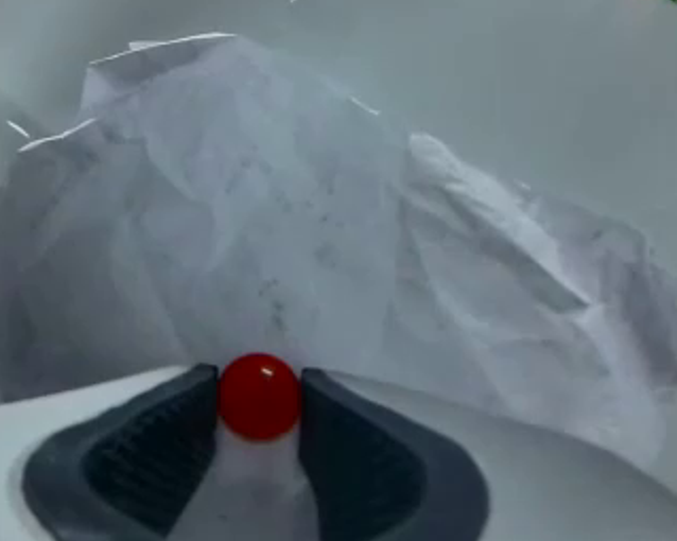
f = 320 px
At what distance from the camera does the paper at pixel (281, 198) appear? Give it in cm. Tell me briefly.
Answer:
Along the camera's viewing axis, the paper at pixel (281, 198) is 12.4 cm out.
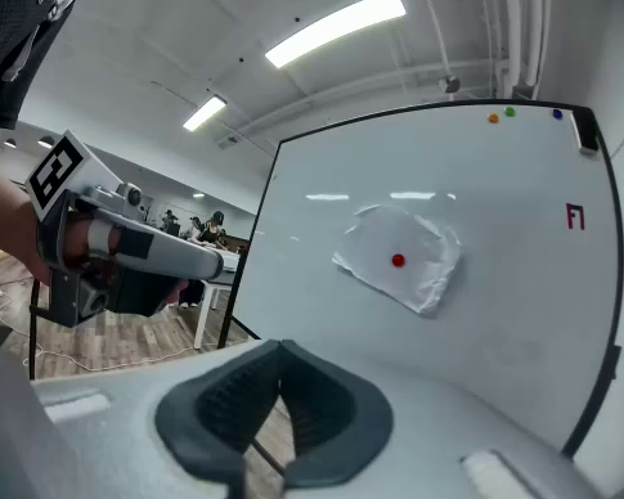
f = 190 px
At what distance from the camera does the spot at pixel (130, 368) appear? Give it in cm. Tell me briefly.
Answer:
Along the camera's viewing axis, the spot at pixel (130, 368) is 97.2 cm out.
